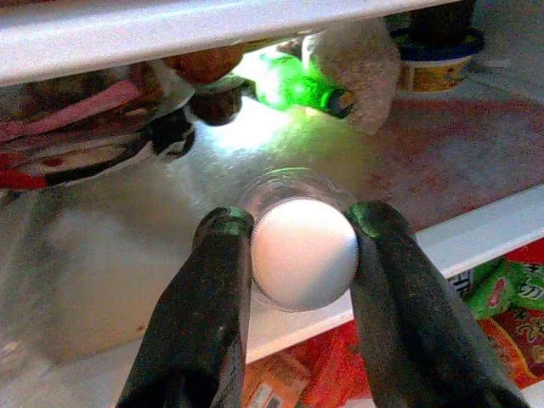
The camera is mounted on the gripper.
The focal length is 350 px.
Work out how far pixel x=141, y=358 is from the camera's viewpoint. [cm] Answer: 5.9
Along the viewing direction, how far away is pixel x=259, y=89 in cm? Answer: 41.0
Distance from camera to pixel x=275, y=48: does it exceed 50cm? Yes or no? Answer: No.
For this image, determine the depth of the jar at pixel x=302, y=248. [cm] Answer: 8.7
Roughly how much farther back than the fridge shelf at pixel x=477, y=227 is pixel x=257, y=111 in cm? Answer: 18.4
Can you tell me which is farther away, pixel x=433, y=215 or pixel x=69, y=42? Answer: pixel x=433, y=215
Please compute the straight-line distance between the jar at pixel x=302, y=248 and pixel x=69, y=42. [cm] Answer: 6.7
